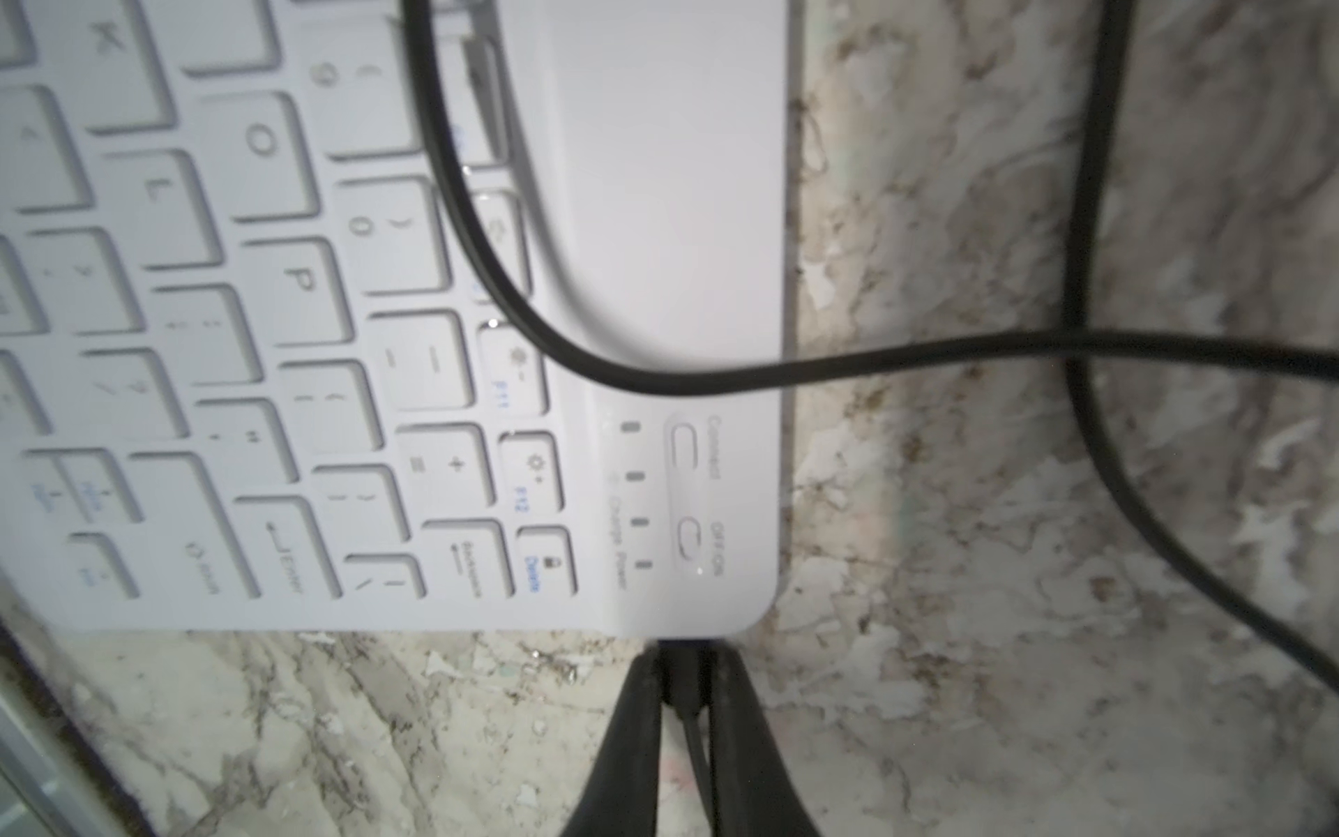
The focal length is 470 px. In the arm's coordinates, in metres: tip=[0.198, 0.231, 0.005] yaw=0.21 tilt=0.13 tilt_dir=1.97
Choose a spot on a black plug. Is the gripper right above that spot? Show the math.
Black plug: pixel (681, 676)
Going straight down, the gripper lands at: (676, 682)
Error right in the picture: about 0.001 m
Error up in the picture: about 0.003 m
Picture right, in the arm's axes = (cos(yaw), sin(yaw)) = (cos(0.21), sin(0.21)) = (0.978, 0.208)
Picture up, in the arm's axes = (-sin(yaw), cos(yaw)) = (-0.208, 0.978)
Move = error right * picture right + error up * picture up = 0.001 * (0.978, 0.208) + 0.003 * (-0.208, 0.978) = (0.000, 0.003) m
New position = tip + move = (0.198, 0.231) + (0.000, 0.003) = (0.198, 0.234) m
Length of the move = sqrt(0.000^2 + 0.003^2) = 0.003 m
Lined up (within 0.02 m)? 0.003 < 0.02, so yes
